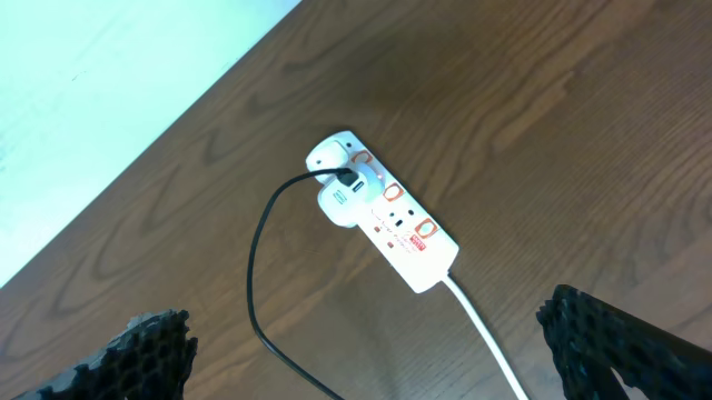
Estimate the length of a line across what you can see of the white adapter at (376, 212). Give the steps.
Actual size ~ 20.8 cm
Opposite edges: (315, 148), (441, 280)
Size in the image = sqrt((441 - 315)**2 + (280 - 148)**2) = 182 px
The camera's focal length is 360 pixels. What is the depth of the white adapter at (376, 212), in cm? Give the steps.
Depth = focal length * actual size / size in the image = 360 * 20.8 / 182 = 41.1 cm
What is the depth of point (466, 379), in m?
0.366
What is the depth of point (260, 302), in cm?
44.5
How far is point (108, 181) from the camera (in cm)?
55.3
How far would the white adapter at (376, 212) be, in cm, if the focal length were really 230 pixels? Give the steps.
Depth = focal length * actual size / size in the image = 230 * 20.8 / 182 = 26.3 cm
